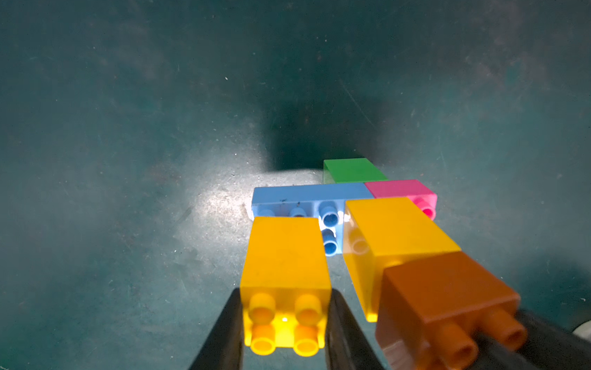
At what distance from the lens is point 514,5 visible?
0.461ft

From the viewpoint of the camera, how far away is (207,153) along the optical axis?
16.0cm

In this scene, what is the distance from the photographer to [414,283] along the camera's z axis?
0.080 meters

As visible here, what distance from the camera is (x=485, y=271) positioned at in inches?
3.27

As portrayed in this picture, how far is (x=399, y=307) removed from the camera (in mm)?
79

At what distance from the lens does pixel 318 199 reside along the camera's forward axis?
4.87 inches

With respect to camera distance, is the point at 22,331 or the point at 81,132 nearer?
the point at 81,132

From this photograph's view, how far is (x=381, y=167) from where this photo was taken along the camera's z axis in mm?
173

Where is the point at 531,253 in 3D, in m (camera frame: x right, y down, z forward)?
(0.202, 0.054, 0.215)

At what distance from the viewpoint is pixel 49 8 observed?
12.1 cm

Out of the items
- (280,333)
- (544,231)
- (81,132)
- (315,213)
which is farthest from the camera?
(544,231)

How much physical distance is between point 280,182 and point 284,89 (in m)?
0.061

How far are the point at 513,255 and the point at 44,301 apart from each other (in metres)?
0.408

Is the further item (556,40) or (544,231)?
(544,231)

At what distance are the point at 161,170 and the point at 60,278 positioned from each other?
0.134 metres

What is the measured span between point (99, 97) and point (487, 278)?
212mm

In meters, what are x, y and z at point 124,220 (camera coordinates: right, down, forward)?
(-0.131, 0.025, 0.174)

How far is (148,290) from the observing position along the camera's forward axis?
20.1 centimetres

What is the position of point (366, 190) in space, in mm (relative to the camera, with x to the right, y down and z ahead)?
(39, 2, 131)

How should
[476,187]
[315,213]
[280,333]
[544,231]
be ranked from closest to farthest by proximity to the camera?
1. [280,333]
2. [315,213]
3. [476,187]
4. [544,231]

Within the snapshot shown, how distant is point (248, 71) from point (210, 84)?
0.083 feet

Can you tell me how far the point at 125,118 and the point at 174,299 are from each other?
0.148m
